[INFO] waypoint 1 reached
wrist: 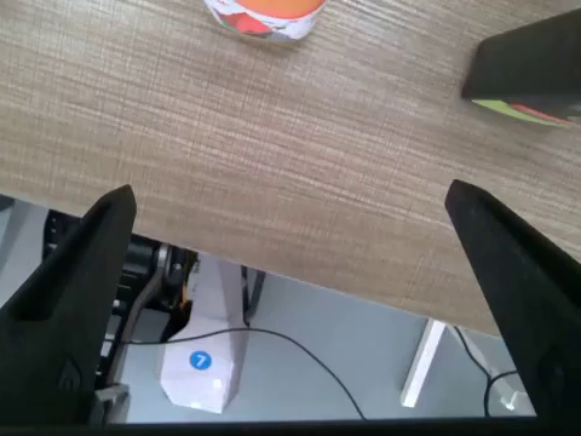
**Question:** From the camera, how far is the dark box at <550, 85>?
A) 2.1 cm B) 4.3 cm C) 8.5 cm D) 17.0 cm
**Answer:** D

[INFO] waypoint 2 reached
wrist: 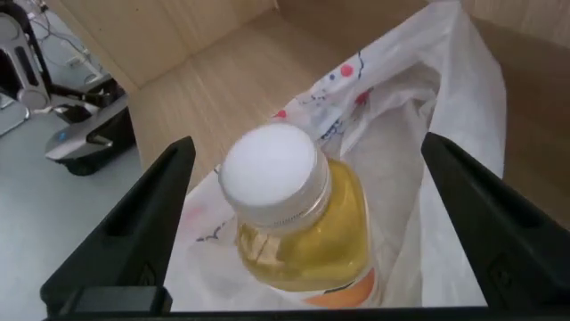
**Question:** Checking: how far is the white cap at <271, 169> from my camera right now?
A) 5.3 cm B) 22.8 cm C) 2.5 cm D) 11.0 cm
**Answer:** D

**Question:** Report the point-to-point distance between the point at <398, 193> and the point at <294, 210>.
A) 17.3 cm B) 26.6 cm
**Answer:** A

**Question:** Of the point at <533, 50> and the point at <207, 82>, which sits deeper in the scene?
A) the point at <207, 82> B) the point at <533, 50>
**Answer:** A

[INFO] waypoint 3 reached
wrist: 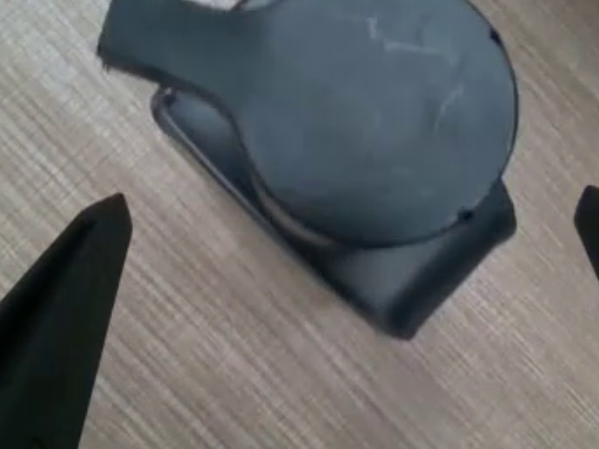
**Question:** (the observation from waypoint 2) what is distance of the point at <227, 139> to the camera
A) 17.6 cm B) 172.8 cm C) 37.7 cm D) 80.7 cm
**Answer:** C

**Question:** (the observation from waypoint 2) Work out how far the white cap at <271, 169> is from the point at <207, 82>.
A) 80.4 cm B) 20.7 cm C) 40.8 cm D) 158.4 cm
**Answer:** C

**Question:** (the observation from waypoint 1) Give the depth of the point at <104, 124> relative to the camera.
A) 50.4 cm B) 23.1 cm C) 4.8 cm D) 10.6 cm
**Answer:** B

